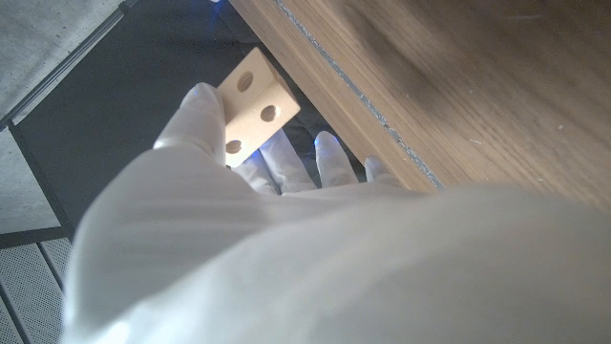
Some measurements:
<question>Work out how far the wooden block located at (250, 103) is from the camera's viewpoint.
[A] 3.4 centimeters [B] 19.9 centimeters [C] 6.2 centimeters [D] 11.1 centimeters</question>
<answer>D</answer>
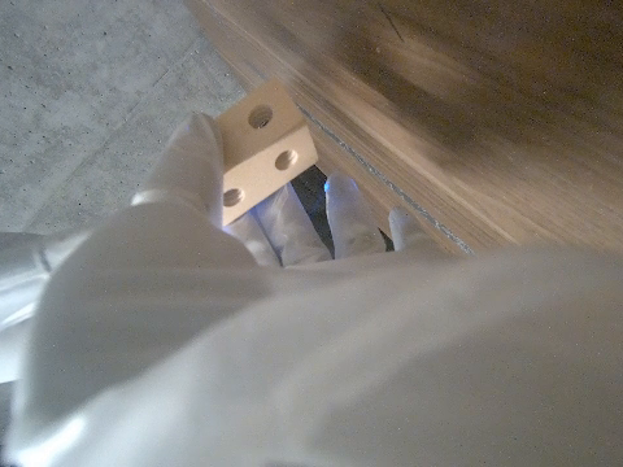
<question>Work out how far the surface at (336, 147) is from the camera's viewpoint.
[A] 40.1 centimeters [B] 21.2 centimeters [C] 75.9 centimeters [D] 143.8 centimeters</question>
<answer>A</answer>
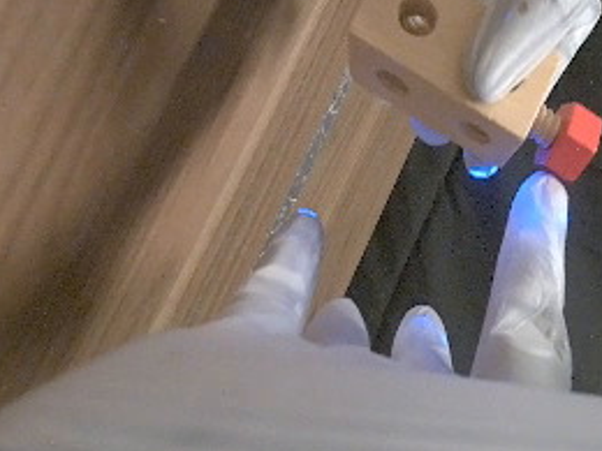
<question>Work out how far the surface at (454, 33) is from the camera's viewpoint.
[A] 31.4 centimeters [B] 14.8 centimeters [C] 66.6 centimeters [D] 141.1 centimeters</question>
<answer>B</answer>
